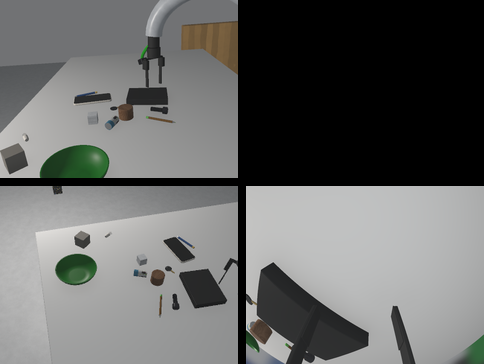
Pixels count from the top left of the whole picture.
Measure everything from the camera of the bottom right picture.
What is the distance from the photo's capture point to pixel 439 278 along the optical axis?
10.5 cm

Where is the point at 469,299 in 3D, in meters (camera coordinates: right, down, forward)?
(0.156, 0.036, 0.117)

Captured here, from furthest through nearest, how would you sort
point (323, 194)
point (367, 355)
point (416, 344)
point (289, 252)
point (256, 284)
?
1. point (367, 355)
2. point (416, 344)
3. point (256, 284)
4. point (289, 252)
5. point (323, 194)

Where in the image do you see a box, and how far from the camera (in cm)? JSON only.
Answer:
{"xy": [293, 310], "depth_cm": 10.6}

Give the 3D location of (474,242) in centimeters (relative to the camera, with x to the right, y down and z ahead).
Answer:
(12.1, -3.7, 8.2)

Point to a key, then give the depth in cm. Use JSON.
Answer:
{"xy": [250, 300], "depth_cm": 14.3}

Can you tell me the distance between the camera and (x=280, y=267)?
10.9 cm

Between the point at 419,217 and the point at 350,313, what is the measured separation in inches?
4.95

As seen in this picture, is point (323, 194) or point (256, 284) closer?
point (323, 194)

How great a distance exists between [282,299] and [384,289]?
11.1cm

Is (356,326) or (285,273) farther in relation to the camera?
(356,326)

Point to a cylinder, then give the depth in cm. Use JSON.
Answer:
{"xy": [260, 331], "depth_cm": 15.5}

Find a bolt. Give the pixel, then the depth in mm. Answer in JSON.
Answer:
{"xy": [308, 357], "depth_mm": 194}

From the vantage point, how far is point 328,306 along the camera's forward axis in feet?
0.425

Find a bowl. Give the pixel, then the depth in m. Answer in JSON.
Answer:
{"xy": [254, 341], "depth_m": 0.245}

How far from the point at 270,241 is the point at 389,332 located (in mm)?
193

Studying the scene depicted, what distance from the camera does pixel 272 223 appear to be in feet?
0.280

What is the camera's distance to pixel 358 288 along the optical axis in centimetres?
11.5

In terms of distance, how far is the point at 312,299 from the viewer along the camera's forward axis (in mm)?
119

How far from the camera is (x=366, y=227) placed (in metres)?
0.088

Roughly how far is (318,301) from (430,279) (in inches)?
4.99

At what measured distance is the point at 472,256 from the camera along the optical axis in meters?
0.090
